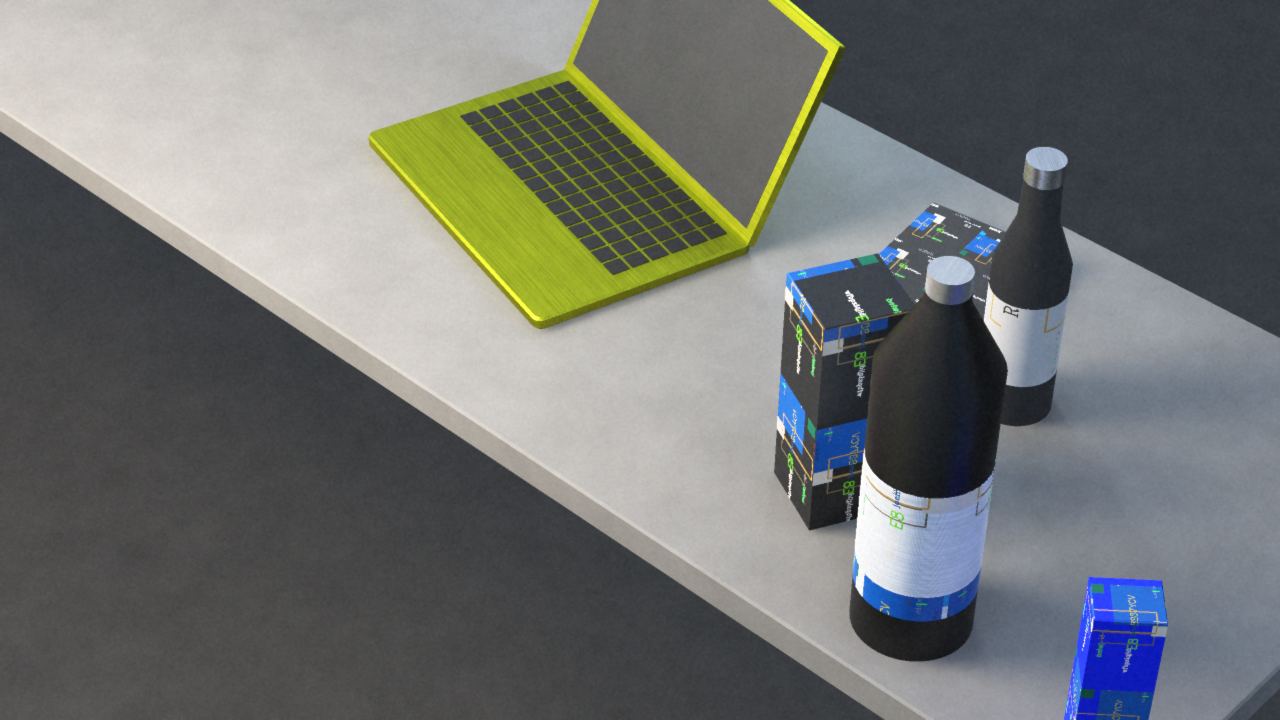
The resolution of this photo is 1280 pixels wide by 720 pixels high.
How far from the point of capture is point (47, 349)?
10.093 ft

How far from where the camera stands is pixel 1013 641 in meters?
1.818

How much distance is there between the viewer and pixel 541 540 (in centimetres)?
283.7

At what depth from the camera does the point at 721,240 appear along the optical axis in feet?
7.055

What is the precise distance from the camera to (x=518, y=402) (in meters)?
2.007

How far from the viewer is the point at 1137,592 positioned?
1624 millimetres

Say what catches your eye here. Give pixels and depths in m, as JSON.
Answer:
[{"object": "laptop", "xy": [623, 151], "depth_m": 2.244}, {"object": "bottle", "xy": [1031, 290], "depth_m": 1.909}]

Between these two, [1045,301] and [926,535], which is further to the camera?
[1045,301]

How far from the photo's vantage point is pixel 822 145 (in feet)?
7.474

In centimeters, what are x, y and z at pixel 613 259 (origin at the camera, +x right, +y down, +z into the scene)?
(-2.2, -8.3, 212.9)

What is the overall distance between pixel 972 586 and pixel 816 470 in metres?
0.152

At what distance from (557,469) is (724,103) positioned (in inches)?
15.62

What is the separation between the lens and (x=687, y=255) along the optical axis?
213.4cm

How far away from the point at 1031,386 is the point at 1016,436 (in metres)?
0.043

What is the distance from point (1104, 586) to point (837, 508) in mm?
309

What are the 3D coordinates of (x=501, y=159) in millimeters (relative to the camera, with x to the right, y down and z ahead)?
(-120, -173, 2235)

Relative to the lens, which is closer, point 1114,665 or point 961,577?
point 1114,665
